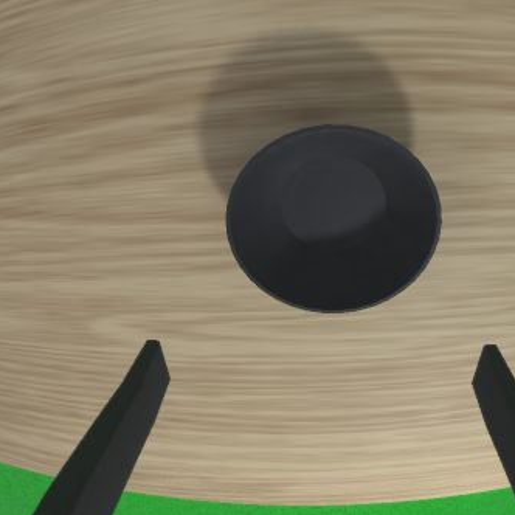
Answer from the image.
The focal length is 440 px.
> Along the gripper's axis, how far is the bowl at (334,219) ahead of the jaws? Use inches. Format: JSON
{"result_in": 6.9}
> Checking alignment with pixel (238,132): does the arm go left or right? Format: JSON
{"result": "left"}
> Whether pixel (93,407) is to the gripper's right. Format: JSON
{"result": false}
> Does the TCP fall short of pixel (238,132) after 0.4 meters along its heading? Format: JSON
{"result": false}
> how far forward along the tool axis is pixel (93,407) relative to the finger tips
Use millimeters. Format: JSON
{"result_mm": 189}
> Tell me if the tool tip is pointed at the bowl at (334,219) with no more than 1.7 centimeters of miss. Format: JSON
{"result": false}
